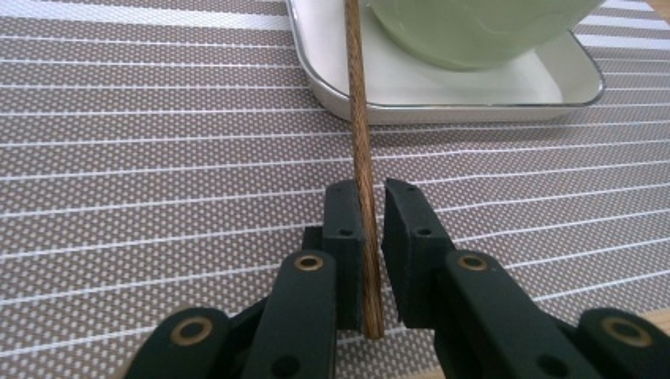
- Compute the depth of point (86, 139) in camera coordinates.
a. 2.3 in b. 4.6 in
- b. 4.6 in
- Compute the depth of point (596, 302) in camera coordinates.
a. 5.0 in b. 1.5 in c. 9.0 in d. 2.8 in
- a. 5.0 in
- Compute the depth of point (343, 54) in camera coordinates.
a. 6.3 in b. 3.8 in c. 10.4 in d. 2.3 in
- a. 6.3 in
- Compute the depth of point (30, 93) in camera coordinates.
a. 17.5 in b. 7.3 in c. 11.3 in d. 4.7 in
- d. 4.7 in
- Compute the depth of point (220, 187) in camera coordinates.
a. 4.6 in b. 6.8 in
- a. 4.6 in
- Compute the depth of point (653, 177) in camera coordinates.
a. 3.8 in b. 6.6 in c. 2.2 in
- b. 6.6 in
